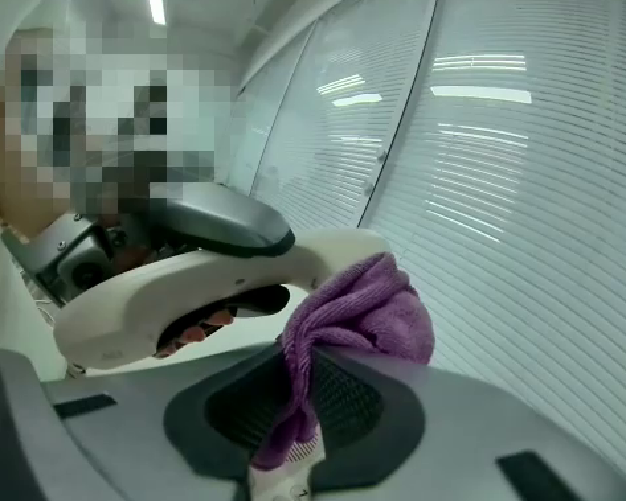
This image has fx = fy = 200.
Tell me the distance between the camera and the spot at x=324, y=107. I need it in millimeters.
Answer:
821
Tell me the distance between the camera and the spot at x=356, y=307. I need it in millimeters.
Answer:
106
Tell me the distance between the camera and the spot at x=478, y=239. I need it in millimeters.
Answer:
364
Tell me the distance between the camera and the spot at x=166, y=210. I need it in millimeters.
Answer:
90
Tell me the distance between the camera and the spot at x=281, y=202. I need it in millimeters.
Answer:
1034
Tell me the distance between the camera and the spot at x=127, y=319. I need it in millimeters.
Answer:
66
What's the z-distance of the spot at x=430, y=173 from the camera? I need it in millimeters.
Answer:
457
Estimate the true distance between the spot at x=281, y=202 and the spot at x=430, y=173. I need it in millimeters.
Answer:
749
